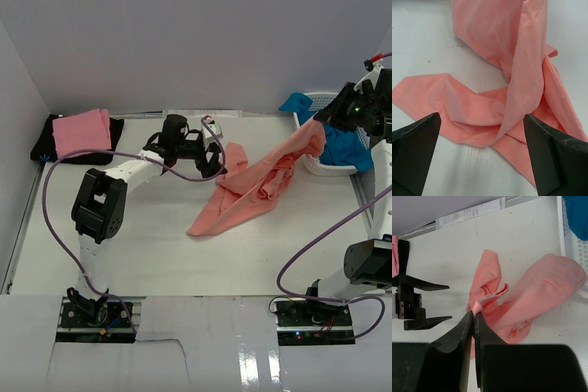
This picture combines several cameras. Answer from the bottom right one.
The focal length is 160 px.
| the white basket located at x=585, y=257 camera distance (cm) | 41.1 |
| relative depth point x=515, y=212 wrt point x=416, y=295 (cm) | 7.4 |
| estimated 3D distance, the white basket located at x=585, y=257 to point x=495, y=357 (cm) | 45.9 |
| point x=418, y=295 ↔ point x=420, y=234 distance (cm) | 42.6 |
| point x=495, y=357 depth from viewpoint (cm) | 3.3 |
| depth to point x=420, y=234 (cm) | 73.4 |
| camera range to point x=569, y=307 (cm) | 42.0 |
